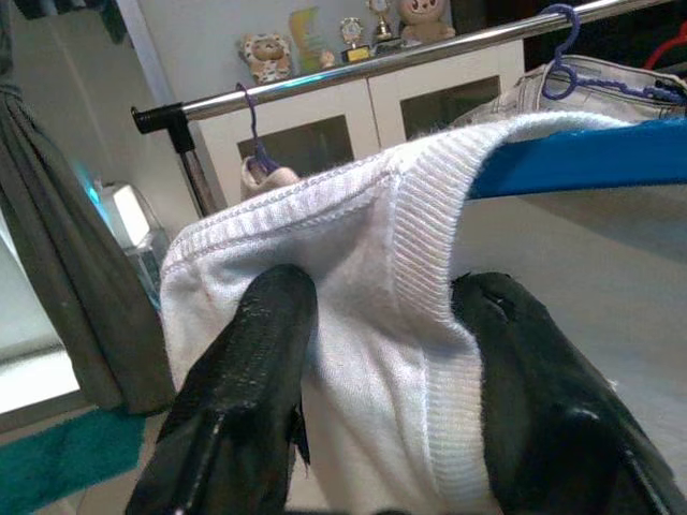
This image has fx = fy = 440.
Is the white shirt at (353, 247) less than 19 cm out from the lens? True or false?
true
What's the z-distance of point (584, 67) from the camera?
About 53.9 cm.
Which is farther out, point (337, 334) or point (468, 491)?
Point (337, 334), I'd say.
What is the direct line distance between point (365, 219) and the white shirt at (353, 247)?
approx 0.7 cm
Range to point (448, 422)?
It's 7.8 cm away.
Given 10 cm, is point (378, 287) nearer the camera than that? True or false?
true
